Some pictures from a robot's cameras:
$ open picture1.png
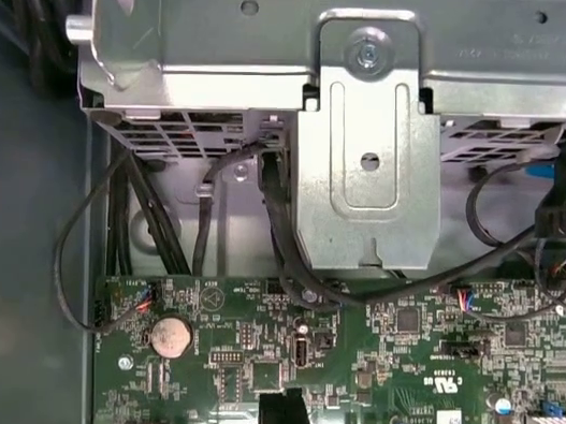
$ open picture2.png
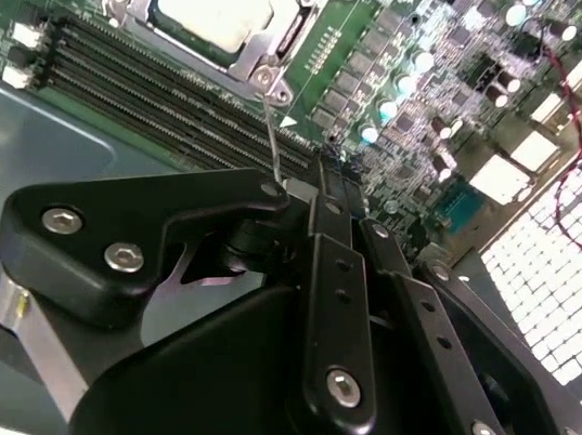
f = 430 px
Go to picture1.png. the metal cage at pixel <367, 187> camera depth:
14.3 centimetres
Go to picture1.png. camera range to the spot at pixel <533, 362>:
22.7 centimetres
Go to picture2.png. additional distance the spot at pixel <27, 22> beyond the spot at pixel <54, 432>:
7.3 centimetres
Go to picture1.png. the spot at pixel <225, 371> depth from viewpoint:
21.3 centimetres
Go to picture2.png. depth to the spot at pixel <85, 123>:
21.3 centimetres
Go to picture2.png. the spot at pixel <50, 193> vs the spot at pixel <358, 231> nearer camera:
the spot at pixel <50, 193>
